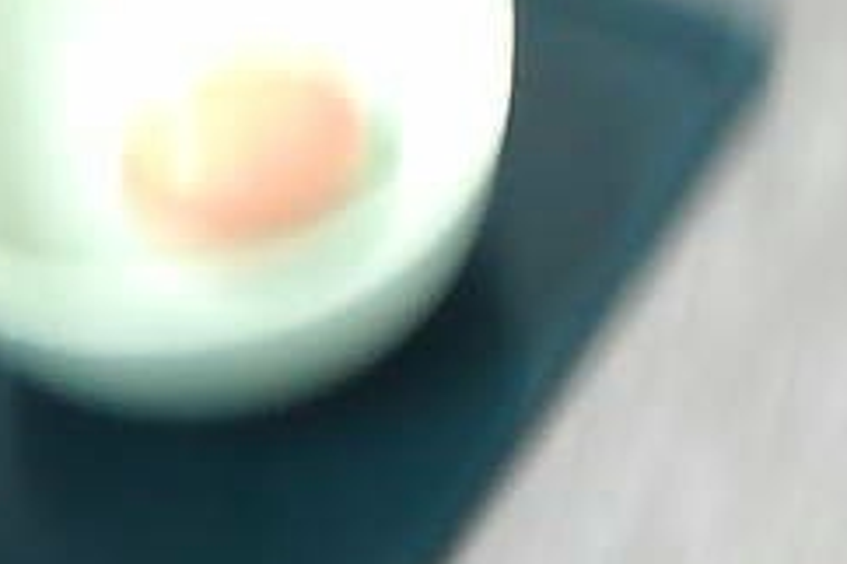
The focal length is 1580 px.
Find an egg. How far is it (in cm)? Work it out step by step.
Location: (239, 159)
Edges: (128, 181), (363, 122)
Size in the image = √((363 - 128)² + (181 - 122)²) = 242 px
Actual size ≈ 5.8 cm
Depth = focal length × actual size / size in the image = 1580 × 5.8 / 242 = 37.9 cm
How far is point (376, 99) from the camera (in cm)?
36.7
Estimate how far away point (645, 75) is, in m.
0.414
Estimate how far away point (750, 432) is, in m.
0.358
